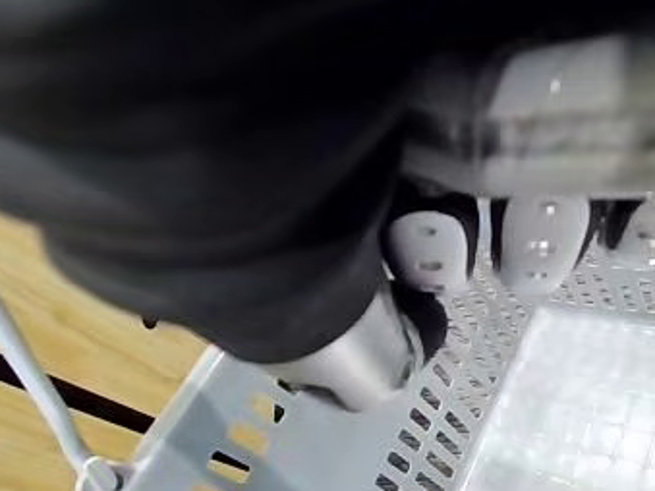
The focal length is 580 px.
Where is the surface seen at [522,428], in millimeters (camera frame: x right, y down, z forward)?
(119, 111, 335)

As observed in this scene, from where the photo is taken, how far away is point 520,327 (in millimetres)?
358

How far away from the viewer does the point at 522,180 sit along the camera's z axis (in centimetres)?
6.2

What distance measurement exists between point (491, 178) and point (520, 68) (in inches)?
0.46

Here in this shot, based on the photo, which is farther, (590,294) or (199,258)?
(590,294)

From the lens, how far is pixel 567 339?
345 mm

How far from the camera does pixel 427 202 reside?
86 mm

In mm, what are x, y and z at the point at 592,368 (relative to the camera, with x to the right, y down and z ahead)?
(160, 74, 330)

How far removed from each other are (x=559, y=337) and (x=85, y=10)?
1.148 feet

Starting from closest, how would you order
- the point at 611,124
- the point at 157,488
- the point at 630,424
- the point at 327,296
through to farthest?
1. the point at 611,124
2. the point at 327,296
3. the point at 157,488
4. the point at 630,424

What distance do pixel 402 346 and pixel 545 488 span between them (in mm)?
262

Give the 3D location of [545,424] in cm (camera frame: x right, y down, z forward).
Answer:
(13.1, 10.8, 32.9)

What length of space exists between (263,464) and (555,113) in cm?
21.6

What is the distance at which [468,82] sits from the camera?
0.203 ft

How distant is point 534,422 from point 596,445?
0.128 feet

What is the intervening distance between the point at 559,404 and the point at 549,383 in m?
0.015

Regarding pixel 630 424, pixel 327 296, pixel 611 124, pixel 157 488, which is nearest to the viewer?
pixel 611 124

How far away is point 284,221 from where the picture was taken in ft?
0.205

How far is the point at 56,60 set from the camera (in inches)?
1.96

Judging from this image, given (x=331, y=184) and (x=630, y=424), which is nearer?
(x=331, y=184)

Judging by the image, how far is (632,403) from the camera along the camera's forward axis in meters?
0.308

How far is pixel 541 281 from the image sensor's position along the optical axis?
0.315ft

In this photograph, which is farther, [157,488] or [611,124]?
[157,488]
